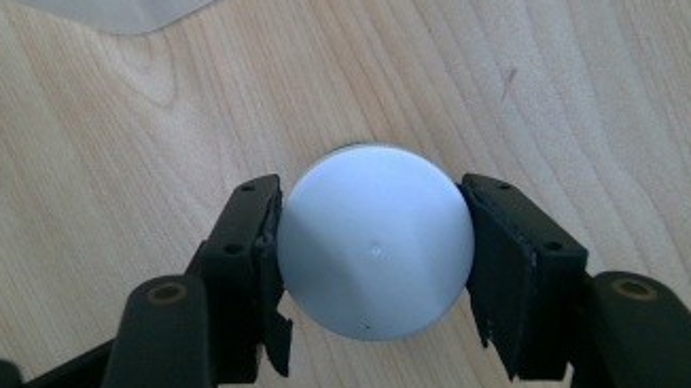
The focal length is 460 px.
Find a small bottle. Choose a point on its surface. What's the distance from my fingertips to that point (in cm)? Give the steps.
Where the fingertips would meet: at (368, 213), depth ≈ 11.2 cm
Small bottle: at (376, 240), depth ≈ 8.9 cm
Forward = object depth − fingertip depth = 8.9 − 11.2 = -2.3 cm
Right of the fingertips ≈ 0.0 cm
Down from the fingertips ≈ 0.4 cm
Total distance = √(forward² + right² + down²) = √((-2.3)² + 0.0² + 0.4²) = 2.3 cm
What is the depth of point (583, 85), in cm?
14.2
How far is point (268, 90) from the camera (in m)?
0.146
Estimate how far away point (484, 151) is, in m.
0.146
